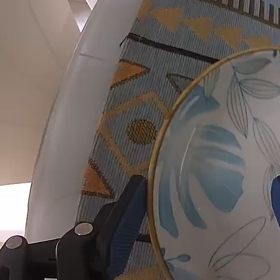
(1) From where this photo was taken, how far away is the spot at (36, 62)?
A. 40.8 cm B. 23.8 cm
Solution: B
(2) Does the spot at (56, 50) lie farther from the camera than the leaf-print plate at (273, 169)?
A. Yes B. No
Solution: A
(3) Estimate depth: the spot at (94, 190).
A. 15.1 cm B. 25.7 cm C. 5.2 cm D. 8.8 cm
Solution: A
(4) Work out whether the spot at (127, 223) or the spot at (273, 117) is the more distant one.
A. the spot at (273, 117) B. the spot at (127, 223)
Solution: A
